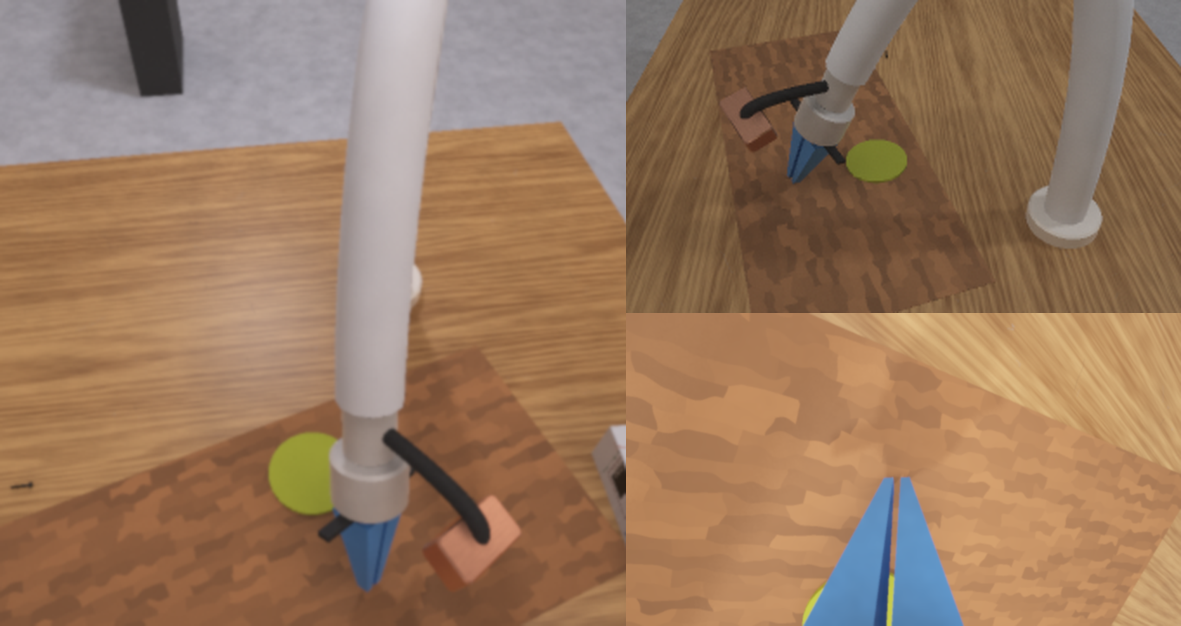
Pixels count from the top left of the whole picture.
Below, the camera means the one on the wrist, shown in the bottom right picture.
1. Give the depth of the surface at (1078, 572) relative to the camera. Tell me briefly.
In this image, the depth of the surface at (1078, 572) is roughly 9.5 in.
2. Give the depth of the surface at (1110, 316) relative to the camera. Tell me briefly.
In this image, the depth of the surface at (1110, 316) is roughly 6.3 in.
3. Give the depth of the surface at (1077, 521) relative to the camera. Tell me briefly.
In this image, the depth of the surface at (1077, 521) is roughly 8.5 in.
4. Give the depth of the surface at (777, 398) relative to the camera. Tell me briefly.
In this image, the depth of the surface at (777, 398) is roughly 4.6 in.
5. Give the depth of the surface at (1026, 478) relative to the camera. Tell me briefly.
In this image, the depth of the surface at (1026, 478) is roughly 7.2 in.
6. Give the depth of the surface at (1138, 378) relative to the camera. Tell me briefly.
In this image, the depth of the surface at (1138, 378) is roughly 7.3 in.
